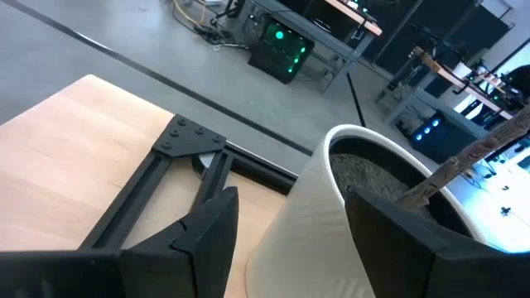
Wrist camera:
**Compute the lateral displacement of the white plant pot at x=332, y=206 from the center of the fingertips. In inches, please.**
right: 0.9in

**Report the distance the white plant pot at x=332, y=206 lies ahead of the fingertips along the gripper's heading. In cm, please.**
2.1cm

